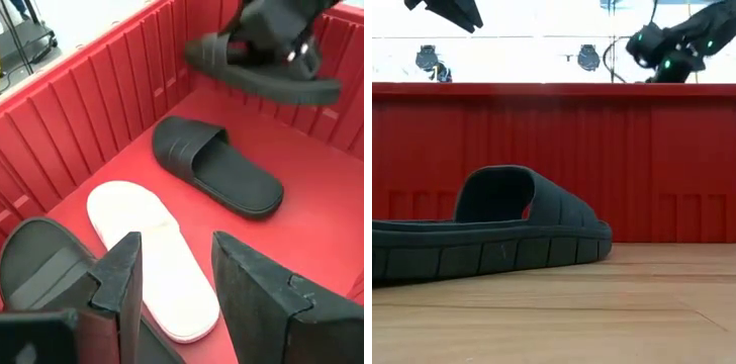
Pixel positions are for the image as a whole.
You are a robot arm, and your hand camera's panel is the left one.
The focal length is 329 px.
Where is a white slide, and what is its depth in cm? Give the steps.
Location: (160, 265)
Edge pixels: (105, 182), (208, 333)
Span in the image = sqrt((208 - 105)^2 + (333 - 182)^2) = 183 px
Physical span ≈ 24.8 cm
Depth = focal length * physical span / span in the image = 329 * 24.8 / 183 = 44.6 cm
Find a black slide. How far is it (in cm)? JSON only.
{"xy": [265, 77], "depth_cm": 38.2}
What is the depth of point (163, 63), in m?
0.525
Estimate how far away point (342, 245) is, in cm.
42.3
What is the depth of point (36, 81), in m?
0.383
